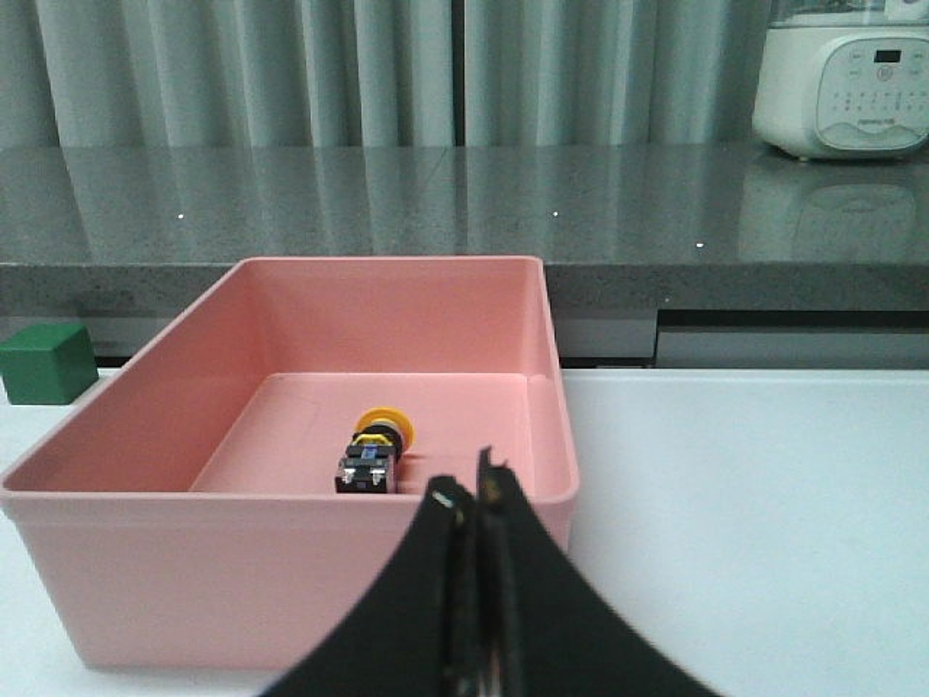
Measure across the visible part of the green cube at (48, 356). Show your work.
Real size ~ 6.6 cm
Endpoints: (47, 324), (50, 403)
Size in the image = sqrt((50 - 47)**2 + (403 - 324)**2) = 79 px
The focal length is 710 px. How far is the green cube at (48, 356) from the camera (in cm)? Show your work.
Depth = focal length * real size / size in the image = 710 * 6.6 / 79 = 59.3 cm
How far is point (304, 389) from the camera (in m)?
0.574
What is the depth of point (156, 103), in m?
1.185
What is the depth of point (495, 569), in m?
0.085
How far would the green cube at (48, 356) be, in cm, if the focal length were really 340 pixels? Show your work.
Depth = focal length * real size / size in the image = 340 * 6.6 / 79 = 28.4 cm
